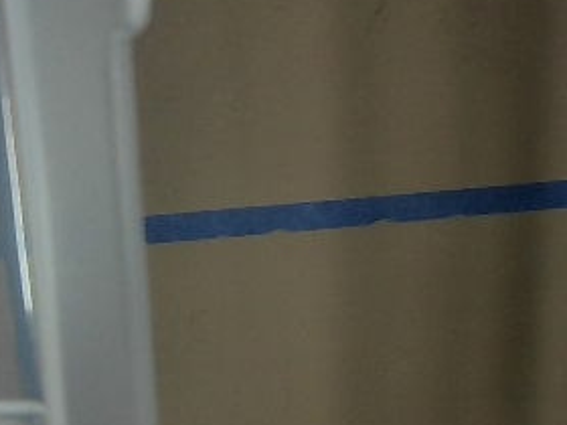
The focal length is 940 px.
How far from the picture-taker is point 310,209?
0.317m

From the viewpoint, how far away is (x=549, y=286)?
0.330 m

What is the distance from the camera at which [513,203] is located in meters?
0.320

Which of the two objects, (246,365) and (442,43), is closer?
(442,43)

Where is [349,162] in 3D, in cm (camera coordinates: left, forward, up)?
(-2.2, 31.3, 1.7)

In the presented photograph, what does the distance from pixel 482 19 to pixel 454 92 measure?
0.081ft

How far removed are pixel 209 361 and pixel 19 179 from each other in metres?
0.091

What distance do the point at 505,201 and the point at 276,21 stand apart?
0.325ft

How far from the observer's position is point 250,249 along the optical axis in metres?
0.319

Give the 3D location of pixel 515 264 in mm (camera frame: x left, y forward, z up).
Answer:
(-81, 326, -18)

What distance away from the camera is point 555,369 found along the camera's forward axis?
339 mm

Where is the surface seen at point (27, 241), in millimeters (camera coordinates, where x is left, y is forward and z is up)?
(85, 312, -10)

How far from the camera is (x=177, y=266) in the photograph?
1.047ft

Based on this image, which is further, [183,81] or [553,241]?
[553,241]

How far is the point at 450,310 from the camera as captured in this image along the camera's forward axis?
0.330 metres

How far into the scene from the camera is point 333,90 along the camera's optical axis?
12.04 inches

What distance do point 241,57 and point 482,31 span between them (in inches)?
3.09

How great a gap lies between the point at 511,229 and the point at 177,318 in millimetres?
120

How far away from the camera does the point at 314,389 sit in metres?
0.335

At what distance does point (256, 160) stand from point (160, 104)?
0.036 metres

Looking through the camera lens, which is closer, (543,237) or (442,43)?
(442,43)
